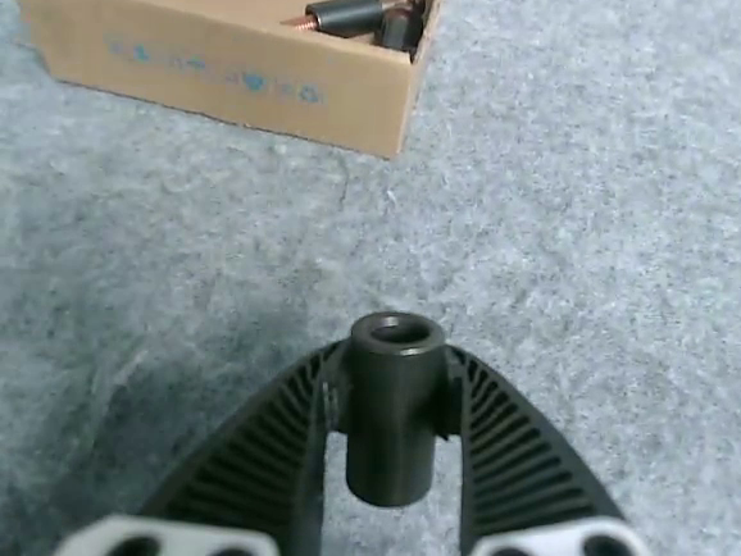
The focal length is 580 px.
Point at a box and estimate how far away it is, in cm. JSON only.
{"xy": [169, 23], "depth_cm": 21.2}
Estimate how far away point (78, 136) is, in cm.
23.2
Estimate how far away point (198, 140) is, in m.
0.24
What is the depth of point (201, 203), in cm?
22.2
